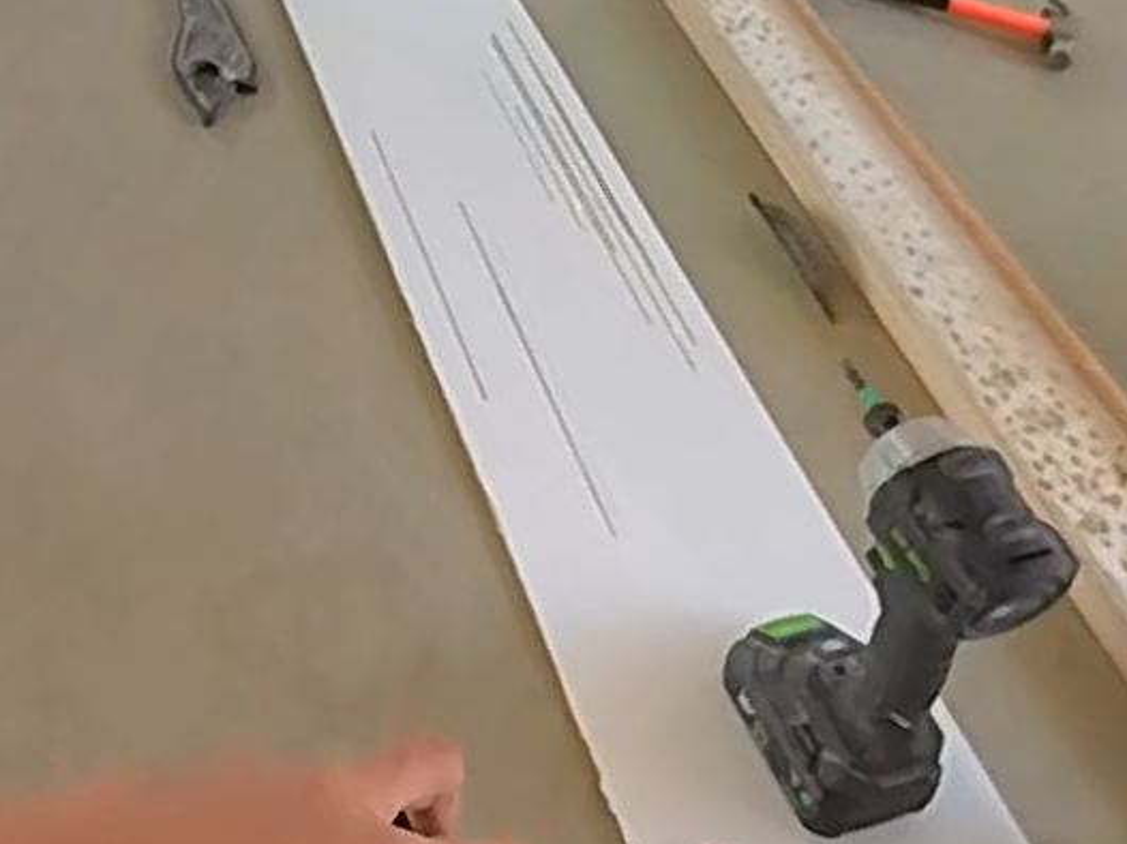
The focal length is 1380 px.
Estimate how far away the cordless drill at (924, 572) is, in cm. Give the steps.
Edge pixels: (994, 448), (789, 806)
Real size ≈ 21.3 cm
Apparent size = sqrt((994 - 789)^2 + (806 - 448)^2) = 413 px
Distance = focal length * real size / apparent size = 1380 * 21.3 / 413 = 71.2 cm
